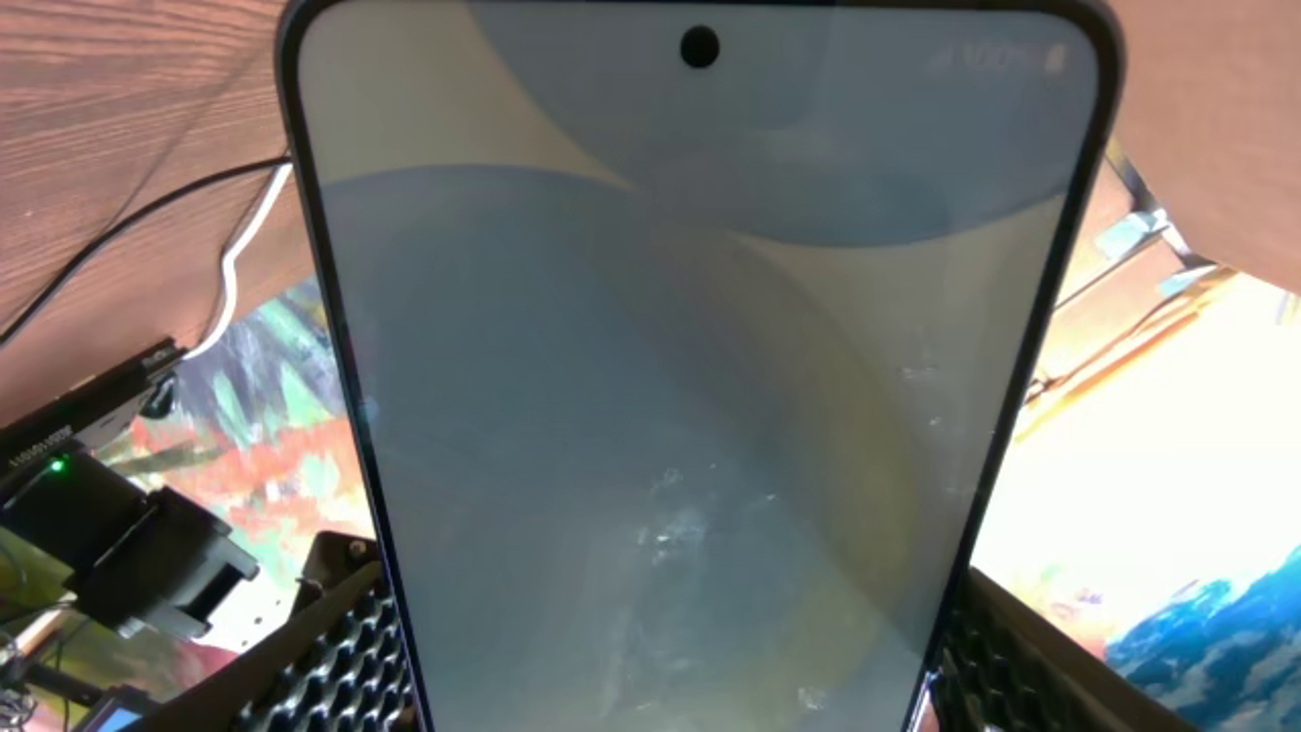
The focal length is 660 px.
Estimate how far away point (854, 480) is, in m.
0.081
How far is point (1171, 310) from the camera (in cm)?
89.4
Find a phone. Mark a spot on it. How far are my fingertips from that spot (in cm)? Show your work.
Where the fingertips would meet: at (645, 600), depth ≈ 9.5 cm
Phone: at (694, 220), depth ≈ 6.8 cm
Ahead = object depth - fingertip depth = 6.8 - 9.5 = -2.7 cm
Right of the fingertips ≈ 0.5 cm
Down from the fingertips ≈ -4.9 cm
Total distance = √(ahead² + right² + down²) = √((-2.7)² + 0.5² + (-4.9)²) = 5.6 cm
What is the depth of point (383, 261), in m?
0.070
